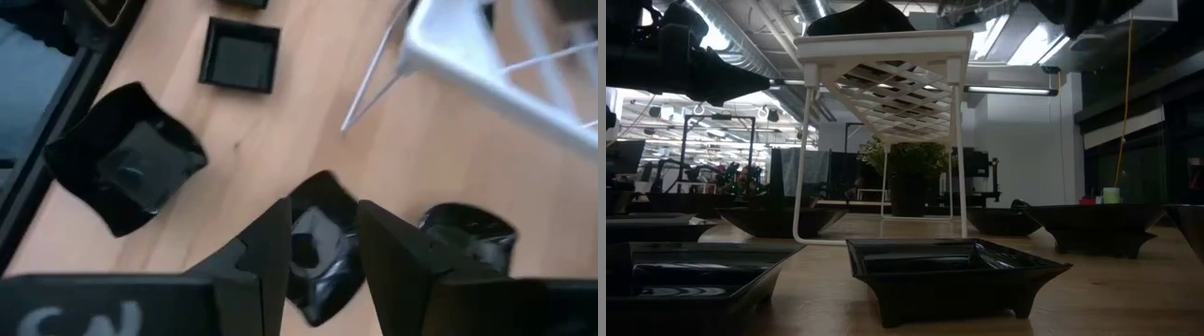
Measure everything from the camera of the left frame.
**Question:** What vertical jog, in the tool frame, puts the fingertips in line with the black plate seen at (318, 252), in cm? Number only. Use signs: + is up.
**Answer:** -8.7

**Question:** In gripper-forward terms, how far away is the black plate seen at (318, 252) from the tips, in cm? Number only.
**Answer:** 9.9

